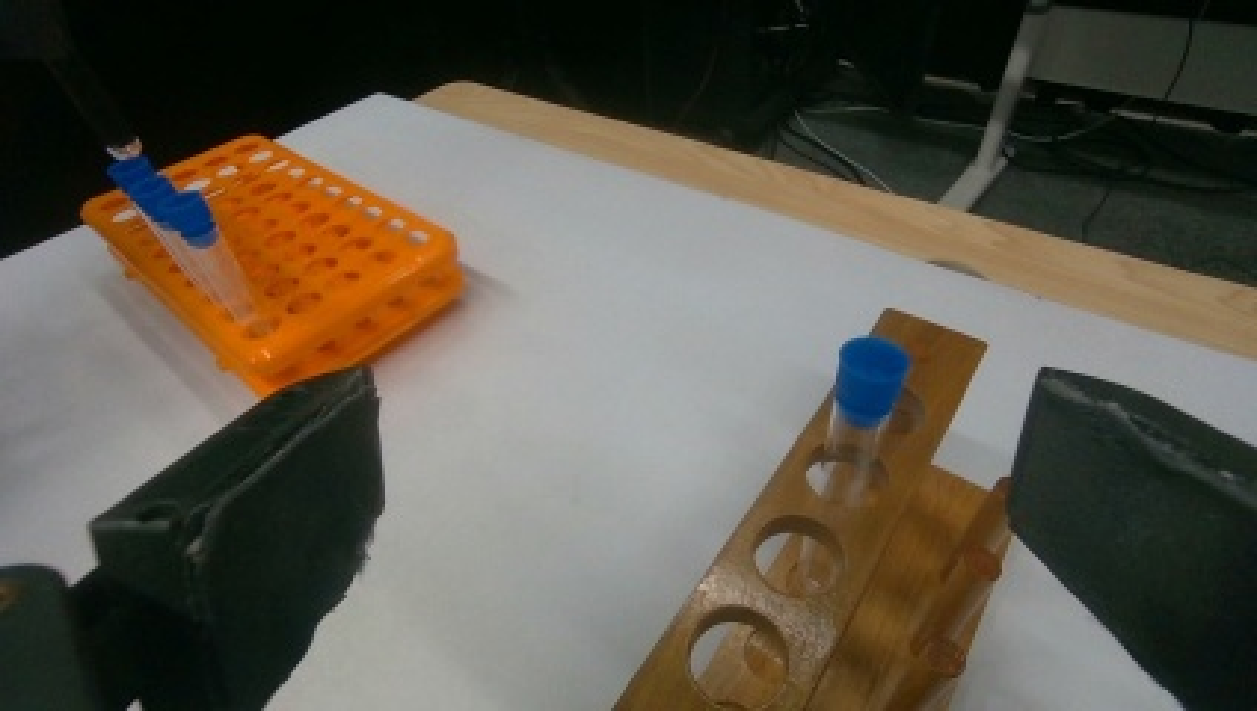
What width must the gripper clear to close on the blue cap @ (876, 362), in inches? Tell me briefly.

Approximately 0.6 in.

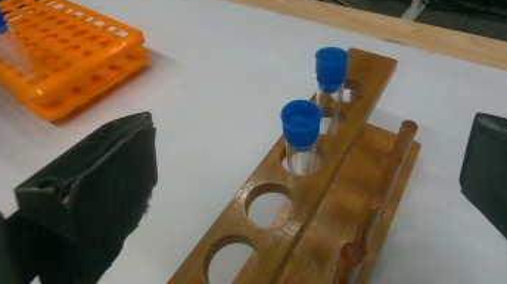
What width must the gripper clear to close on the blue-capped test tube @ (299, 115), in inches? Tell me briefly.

Approximately 0.5 in.

